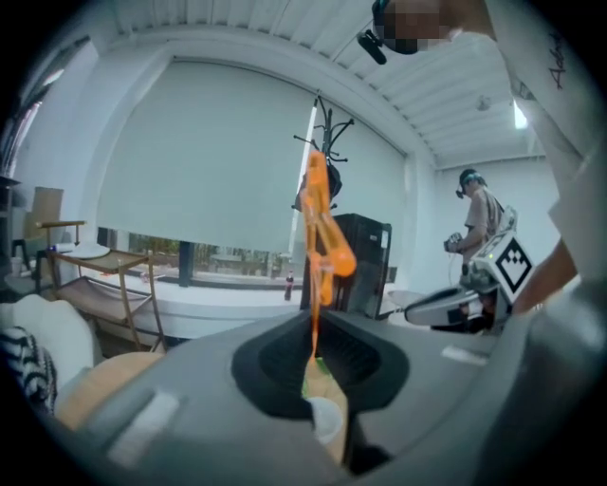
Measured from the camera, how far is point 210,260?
1.051 meters

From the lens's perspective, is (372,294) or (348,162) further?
(348,162)

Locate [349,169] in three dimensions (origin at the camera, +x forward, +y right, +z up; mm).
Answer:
(1458, 457, 786)

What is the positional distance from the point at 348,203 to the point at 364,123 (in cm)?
124.5

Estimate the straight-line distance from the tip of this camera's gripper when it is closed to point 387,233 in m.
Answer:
0.928

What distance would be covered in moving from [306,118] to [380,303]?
1.797 metres

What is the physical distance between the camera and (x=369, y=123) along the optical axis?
1578 mm

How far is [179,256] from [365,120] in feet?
8.472

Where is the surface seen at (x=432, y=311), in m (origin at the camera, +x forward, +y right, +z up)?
(0.142, 0.164, -0.095)

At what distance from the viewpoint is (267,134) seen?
105.9 centimetres

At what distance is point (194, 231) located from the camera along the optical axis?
88.6 cm

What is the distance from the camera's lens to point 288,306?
3.326ft

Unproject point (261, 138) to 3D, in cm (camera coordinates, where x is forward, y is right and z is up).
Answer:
(103.9, -40.1, 87.5)

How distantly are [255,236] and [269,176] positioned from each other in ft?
1.694

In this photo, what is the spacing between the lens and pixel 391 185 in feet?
6.023

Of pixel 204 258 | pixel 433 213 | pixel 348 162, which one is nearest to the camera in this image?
pixel 204 258

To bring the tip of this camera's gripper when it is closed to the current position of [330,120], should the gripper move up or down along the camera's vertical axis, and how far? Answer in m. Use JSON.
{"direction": "up", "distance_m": 0.823}

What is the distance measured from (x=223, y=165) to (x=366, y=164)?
5.128 ft

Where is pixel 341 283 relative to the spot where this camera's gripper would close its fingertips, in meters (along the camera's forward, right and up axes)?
(0.615, 0.170, -0.174)

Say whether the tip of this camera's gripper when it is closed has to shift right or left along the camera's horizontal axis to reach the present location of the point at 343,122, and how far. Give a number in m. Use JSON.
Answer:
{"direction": "right", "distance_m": 0.228}

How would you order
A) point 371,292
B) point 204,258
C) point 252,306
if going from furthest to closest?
point 204,258
point 252,306
point 371,292

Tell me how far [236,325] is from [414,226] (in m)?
2.509

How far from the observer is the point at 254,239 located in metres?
1.095

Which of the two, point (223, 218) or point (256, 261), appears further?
point (256, 261)

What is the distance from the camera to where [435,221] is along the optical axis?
228.2 cm

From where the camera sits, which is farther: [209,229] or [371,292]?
[209,229]

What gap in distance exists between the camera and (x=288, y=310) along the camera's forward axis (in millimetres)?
1011
